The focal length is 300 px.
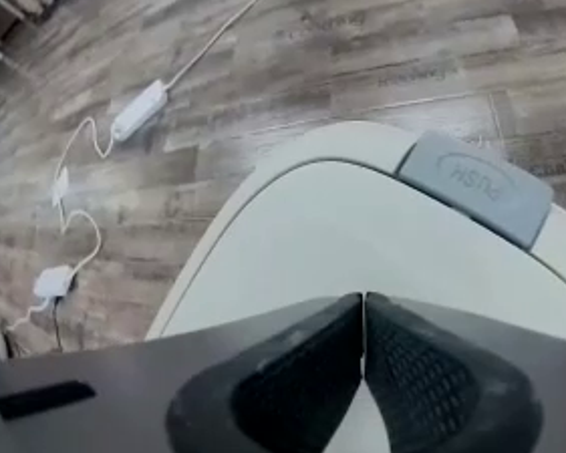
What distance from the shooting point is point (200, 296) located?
17.3 cm

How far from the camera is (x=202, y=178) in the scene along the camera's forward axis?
2.473 feet

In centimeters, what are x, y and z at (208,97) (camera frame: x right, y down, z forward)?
(-21.7, -34.2, 80.1)

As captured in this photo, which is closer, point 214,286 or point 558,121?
point 214,286

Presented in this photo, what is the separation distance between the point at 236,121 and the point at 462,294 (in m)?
0.704

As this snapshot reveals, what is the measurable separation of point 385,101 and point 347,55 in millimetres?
166

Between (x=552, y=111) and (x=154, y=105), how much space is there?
1.034m

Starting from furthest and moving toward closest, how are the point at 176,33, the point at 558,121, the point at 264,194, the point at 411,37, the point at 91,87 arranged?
the point at 91,87 → the point at 176,33 → the point at 411,37 → the point at 558,121 → the point at 264,194

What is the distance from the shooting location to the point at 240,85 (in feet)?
2.455

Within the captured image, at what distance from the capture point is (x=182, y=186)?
2.577 feet

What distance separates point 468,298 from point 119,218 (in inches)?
37.90

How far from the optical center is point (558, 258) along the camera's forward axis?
0.092 m

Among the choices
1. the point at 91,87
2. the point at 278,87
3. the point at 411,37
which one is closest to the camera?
the point at 411,37

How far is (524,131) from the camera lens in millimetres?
404

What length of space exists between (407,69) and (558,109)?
315 mm

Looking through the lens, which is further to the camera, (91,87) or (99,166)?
(91,87)

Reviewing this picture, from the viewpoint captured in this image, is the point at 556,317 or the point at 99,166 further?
the point at 99,166

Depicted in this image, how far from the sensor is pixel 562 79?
0.365 m

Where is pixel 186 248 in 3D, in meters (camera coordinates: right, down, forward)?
(-0.227, 0.055, 0.746)

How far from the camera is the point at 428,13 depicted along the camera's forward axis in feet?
1.697

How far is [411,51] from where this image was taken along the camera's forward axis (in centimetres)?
52.9

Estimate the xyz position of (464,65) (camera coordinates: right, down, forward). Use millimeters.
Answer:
(351, -311, 468)

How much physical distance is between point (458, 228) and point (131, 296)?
2.853 ft
